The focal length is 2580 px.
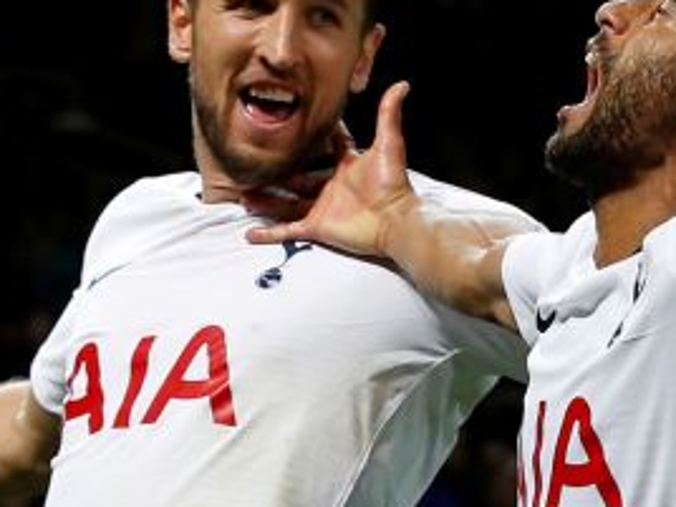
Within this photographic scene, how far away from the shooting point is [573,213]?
15.9 metres

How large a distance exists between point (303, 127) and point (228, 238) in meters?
0.24

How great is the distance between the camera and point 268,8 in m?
4.58

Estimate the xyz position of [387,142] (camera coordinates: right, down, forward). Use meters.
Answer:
(0.09, -0.20, 4.59)

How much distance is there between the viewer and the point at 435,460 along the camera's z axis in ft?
15.1

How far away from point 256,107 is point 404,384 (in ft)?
1.90

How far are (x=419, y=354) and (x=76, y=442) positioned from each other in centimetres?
62

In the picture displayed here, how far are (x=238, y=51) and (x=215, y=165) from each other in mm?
235

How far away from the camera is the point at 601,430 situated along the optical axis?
3877mm

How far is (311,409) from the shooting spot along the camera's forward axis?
4.33 metres

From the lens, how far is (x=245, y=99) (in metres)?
4.60

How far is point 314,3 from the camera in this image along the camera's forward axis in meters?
4.58

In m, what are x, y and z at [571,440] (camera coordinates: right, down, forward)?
(0.35, 0.28, 3.92)

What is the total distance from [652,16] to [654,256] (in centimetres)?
45

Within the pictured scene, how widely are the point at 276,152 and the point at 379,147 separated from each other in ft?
0.61

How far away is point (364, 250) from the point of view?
449 cm

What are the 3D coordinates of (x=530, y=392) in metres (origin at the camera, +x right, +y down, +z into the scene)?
(0.30, 0.22, 4.04)

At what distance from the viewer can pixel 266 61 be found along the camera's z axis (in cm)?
455
